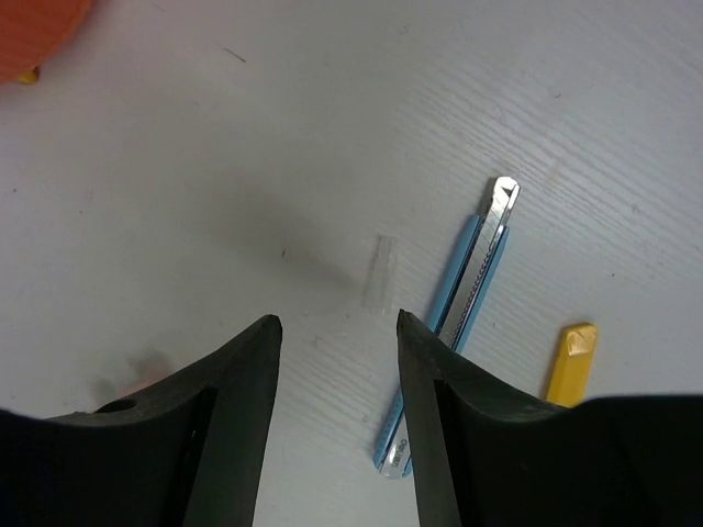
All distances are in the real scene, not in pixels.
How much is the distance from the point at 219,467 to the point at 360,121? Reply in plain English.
The estimated distance from the point at 360,121 to the point at 219,467 is 13.7 cm.
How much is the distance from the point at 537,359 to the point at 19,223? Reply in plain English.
The estimated distance from the point at 19,223 to the point at 537,359 is 23.8 cm.
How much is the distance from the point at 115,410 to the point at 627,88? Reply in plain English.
The estimated distance from the point at 627,88 to the point at 115,410 is 19.9 cm.
